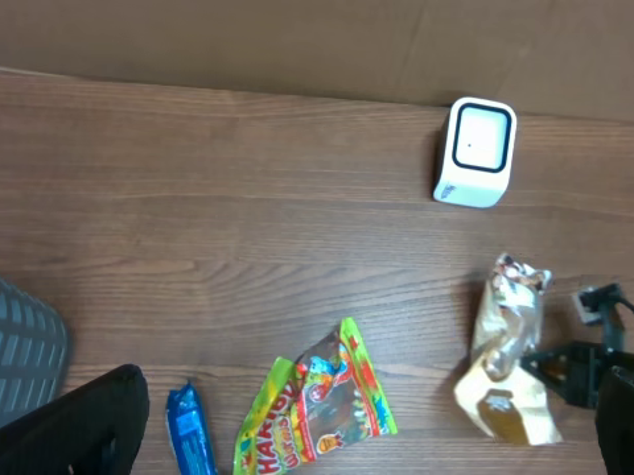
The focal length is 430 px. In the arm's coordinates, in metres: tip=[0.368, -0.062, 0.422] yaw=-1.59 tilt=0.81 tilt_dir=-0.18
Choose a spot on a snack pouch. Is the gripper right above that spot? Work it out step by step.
Snack pouch: pixel (320, 408)
Spot straight below the gripper: (305, 391)
Error right in the picture ≈ 0.016 m
Error up in the picture ≈ -0.017 m
Picture right, in the arm's axes = (cos(yaw), sin(yaw)) = (cos(-1.59), sin(-1.59)) = (-0.019, -1.000)
Picture up, in the arm's axes = (-sin(yaw), cos(yaw)) = (1.000, -0.019)
Move = error right · picture right + error up · picture up = 0.016 · (-0.019, -1.000) + (-0.017) · (1.000, -0.019) = (-0.017, -0.016) m
Goal = tip + move = (0.368, -0.062) + (-0.017, -0.016) = (0.351, -0.078) m
Length of the move = √((-0.017)² + (-0.016)²) = 0.023 m
Lined up (within 0.02 m)? 0.023 ≥ 0.02, so no
